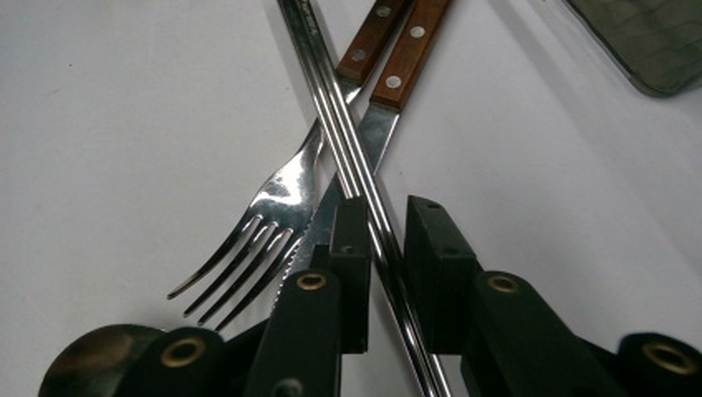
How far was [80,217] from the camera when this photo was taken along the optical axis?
0.453ft

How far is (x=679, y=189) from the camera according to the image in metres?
0.127

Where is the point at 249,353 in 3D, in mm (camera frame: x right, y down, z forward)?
(-18, 27, 62)

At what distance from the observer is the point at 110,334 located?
10.6 centimetres

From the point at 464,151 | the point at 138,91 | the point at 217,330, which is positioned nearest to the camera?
the point at 217,330

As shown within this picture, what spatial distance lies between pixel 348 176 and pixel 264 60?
0.240 feet

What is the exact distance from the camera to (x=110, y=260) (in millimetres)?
131

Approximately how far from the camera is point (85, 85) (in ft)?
0.538

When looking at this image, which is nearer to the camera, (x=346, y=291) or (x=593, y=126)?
(x=346, y=291)

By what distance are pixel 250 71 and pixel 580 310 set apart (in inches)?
6.17

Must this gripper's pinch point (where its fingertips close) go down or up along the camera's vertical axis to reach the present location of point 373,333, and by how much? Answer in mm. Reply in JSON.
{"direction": "down", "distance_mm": 34}

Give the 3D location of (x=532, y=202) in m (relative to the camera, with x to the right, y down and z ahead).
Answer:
(0.065, 0.001, 0.129)

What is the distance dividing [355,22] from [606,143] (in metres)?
0.118

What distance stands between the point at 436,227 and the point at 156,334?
0.090 meters

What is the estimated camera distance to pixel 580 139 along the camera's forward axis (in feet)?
0.450

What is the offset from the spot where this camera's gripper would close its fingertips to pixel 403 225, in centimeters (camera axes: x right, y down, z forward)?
(0.7, 0.2, 0.0)

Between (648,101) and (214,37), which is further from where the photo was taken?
(214,37)

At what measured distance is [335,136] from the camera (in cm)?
13.9

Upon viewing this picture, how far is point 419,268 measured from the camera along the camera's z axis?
83 mm

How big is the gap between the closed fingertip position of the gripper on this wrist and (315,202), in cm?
2.9

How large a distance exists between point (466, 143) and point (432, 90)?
0.092 ft

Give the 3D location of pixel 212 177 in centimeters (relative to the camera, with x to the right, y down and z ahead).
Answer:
(-5.4, -0.8, 14.1)

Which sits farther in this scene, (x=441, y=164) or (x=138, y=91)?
(x=138, y=91)

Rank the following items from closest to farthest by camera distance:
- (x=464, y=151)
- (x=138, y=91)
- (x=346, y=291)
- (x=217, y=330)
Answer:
(x=346, y=291) → (x=217, y=330) → (x=464, y=151) → (x=138, y=91)

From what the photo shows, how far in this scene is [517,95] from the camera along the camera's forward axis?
14.7cm

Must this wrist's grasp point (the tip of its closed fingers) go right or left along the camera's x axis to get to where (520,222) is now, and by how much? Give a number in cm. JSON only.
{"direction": "right", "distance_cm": 5.1}

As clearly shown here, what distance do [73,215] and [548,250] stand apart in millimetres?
176
